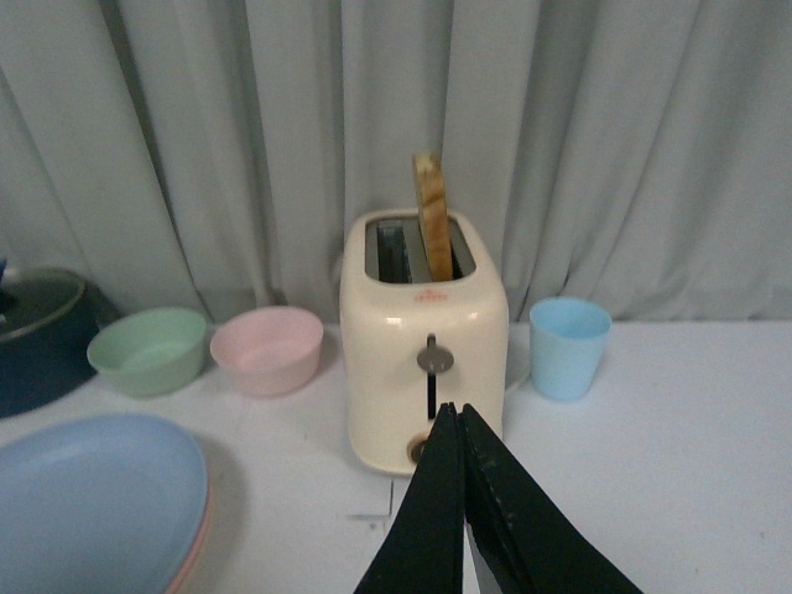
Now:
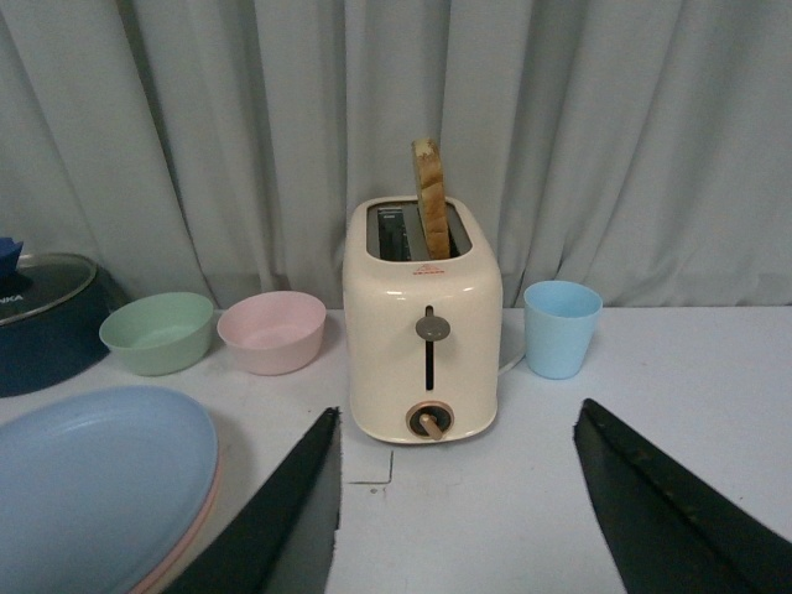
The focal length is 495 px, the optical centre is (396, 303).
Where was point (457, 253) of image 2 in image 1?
[460, 273]
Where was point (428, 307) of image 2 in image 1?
[430, 336]
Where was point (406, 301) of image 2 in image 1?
[407, 329]
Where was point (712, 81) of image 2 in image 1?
[727, 89]
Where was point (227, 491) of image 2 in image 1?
[218, 526]
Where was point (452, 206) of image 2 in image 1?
[454, 221]
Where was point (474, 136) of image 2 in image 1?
[477, 148]
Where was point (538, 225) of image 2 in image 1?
[544, 239]
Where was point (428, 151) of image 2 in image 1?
[430, 167]
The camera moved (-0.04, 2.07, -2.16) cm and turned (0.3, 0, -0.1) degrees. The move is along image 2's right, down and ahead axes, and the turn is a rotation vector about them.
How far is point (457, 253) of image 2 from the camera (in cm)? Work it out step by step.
Match in image 1: (460, 273)
Lens distortion: small
Without the rotation = (460, 273) rotated by (-0.3, 0, 0.1) degrees = (460, 276)
Shift in y = 276 − 253 = 23 px
Pixels from centre = 276 − 303 = -27 px
Depth = (focal length × move down − pixels from centre × move ahead) ÷ shift = (495 × 2.07 − (-27) × (-2.16)) ÷ 23 = (1024.65 − 58.32) ÷ 23 = 966.33 ÷ 23 = 42.0 cm
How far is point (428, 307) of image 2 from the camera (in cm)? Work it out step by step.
Match in image 1: (430, 336)
Lens distortion: small
Without the rotation = (430, 336) rotated by (-0.3, 0, 0.1) degrees = (430, 339)
Shift in y = 339 − 307 = 32 px
Pixels from centre = 339 − 303 = 36 px
Depth = (focal length × move down − pixels from centre × move ahead) ÷ shift = (495 × 2.07 − 36 × (-2.16)) ÷ 32 = (1024.65 − (-77.76)) ÷ 32 = 1102.41 ÷ 32 = 34.5 cm
